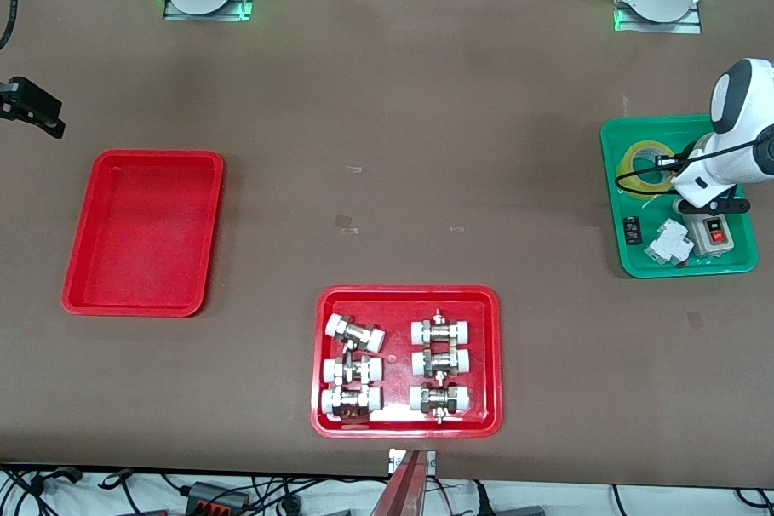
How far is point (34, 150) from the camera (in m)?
1.164
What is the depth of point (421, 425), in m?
0.980
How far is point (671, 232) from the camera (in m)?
1.064
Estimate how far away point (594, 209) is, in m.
1.121
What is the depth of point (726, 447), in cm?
97.3
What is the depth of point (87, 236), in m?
1.090
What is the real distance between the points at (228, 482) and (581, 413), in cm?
63.1
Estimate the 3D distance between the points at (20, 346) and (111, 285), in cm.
18.9
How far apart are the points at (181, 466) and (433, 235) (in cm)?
60.7
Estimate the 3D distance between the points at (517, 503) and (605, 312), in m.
0.374
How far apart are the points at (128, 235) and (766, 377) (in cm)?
124.1
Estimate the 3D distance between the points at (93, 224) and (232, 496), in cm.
58.8
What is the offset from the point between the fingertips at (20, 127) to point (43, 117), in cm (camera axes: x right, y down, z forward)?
6.9, -0.3, -5.7
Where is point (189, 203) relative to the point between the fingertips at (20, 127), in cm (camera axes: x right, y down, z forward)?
2.5, 9.0, 43.5
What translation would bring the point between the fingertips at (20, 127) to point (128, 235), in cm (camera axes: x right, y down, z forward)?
-8.8, 15.3, 41.5
